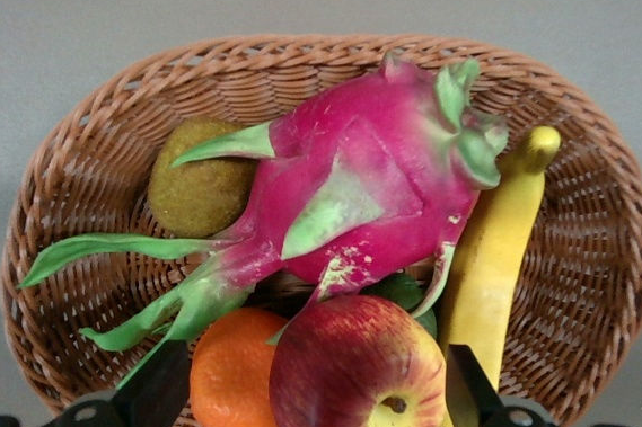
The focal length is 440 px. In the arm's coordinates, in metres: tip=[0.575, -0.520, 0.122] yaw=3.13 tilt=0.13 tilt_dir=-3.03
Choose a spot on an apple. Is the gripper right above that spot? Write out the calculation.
Apple: pixel (358, 376)
Where the gripper would land: (317, 369)
Gap right in the picture ≈ 0.014 m
Gap up in the picture ≈ 0.000 m
Picture right, in the arm's axes = (cos(yaw), sin(yaw)) = (cos(3.13), sin(3.13)) = (-1.000, 0.012)
Picture up, in the arm's axes = (-sin(yaw), cos(yaw)) = (-0.012, -1.000)
Move = gap right × picture right + gap up × picture up = 0.014 × (-1.000, 0.012) + 0.000 × (-0.012, -1.000) = (-0.014, 0.000) m
New position = tip + move = (0.575, -0.520) + (-0.014, 0.000) = (0.561, -0.520) m
Distance to move = √((-0.014)² + 0.000²) = 0.014 m
Lined up (within 0.02 m)? 0.014 < 0.02, so yes
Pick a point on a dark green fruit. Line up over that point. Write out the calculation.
Dark green fruit: pixel (198, 198)
Where the gripper would land: (317, 369)
Gap right in the picture ≈ -0.054 m
Gap up in the picture ≈ 0.062 m
Picture right, in the arm's axes = (cos(yaw), sin(yaw)) = (cos(3.13), sin(3.13)) = (-1.000, 0.012)
Picture up, in the arm's axes = (-sin(yaw), cos(yaw)) = (-0.012, -1.000)
Move = gap right × picture right + gap up × picture up = -0.054 × (-1.000, 0.012) + 0.062 × (-0.012, -1.000) = (0.053, -0.063) m
New position = tip + move = (0.575, -0.520) + (0.053, -0.063) = (0.628, -0.583) m
Distance to move = √(0.053² + (-0.063)²) = 0.082 m
Lined up already (within 0.02 m)? 0.082 ≥ 0.02, so no
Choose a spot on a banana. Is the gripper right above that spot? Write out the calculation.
Banana: pixel (475, 303)
Where the gripper would land: (317, 369)
Gap right in the picture ≈ 0.093 m
Gap up in the picture ≈ 0.000 m
Picture right, in the arm's axes = (cos(yaw), sin(yaw)) = (cos(3.13), sin(3.13)) = (-1.000, 0.012)
Picture up, in the arm's axes = (-sin(yaw), cos(yaw)) = (-0.012, -1.000)
Move = gap right × picture right + gap up × picture up = 0.093 × (-1.000, 0.012) + 0.000 × (-0.012, -1.000) = (-0.093, 0.001) m
New position = tip + move = (0.575, -0.520) + (-0.093, 0.001) = (0.482, -0.519) m
Distance to move = √((-0.093)² + 0.001²) = 0.093 m
Lined up (within 0.02 m)? 0.093 ≥ 0.02, so no
